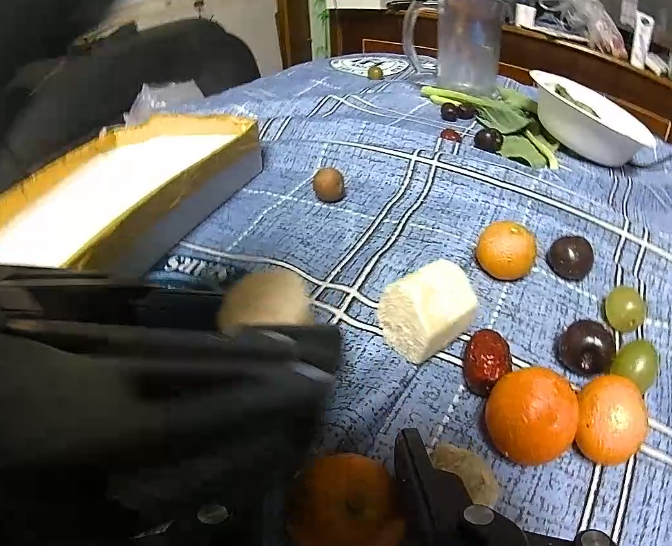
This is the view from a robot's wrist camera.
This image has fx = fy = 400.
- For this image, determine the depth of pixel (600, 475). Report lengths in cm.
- 11.5 cm
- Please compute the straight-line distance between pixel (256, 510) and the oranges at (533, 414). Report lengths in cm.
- 9.3 cm
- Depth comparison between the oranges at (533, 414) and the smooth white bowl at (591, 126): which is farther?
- the smooth white bowl
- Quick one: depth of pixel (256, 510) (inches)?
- 2.8 in
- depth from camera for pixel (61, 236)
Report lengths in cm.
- 25.6 cm
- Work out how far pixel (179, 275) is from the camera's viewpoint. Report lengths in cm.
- 21.4 cm
